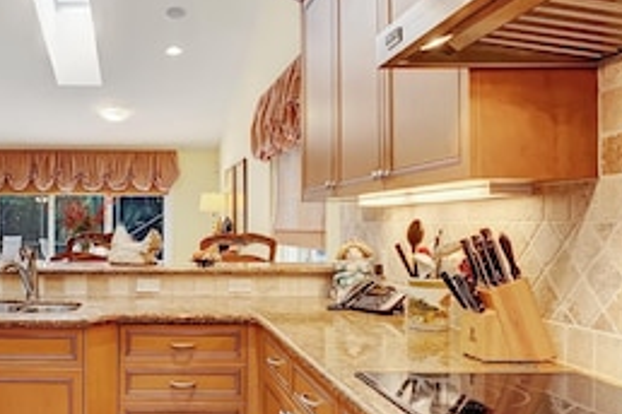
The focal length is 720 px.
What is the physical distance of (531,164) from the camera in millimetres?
1749

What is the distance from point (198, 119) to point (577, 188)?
670 cm

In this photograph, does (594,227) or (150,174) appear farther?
(150,174)

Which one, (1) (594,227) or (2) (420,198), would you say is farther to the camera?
(2) (420,198)

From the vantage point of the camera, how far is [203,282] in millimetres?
3154

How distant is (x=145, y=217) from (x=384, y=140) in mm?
7792

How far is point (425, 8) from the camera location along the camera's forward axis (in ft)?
4.66

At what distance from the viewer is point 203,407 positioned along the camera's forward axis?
2648 mm

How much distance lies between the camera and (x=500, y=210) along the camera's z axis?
87.4 inches

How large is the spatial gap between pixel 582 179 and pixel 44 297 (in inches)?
85.1

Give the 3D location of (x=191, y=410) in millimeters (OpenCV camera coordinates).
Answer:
(-451, 764, 2646)

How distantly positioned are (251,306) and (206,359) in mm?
402

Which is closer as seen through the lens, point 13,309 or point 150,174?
point 13,309

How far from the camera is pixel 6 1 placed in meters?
5.37

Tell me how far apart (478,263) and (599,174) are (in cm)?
35

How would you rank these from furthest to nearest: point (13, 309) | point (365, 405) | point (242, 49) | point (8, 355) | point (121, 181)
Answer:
point (121, 181) → point (242, 49) → point (13, 309) → point (8, 355) → point (365, 405)

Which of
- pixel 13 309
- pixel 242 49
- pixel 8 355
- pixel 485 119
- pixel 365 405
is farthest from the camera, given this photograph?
pixel 242 49

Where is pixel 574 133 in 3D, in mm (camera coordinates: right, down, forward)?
(568, -162, 1788)

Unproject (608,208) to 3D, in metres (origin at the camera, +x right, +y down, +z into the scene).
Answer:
(0.63, 0.01, 1.77)

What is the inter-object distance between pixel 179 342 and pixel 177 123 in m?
6.02

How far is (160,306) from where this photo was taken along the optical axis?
114 inches

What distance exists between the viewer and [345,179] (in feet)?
8.08

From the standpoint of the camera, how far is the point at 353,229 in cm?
354
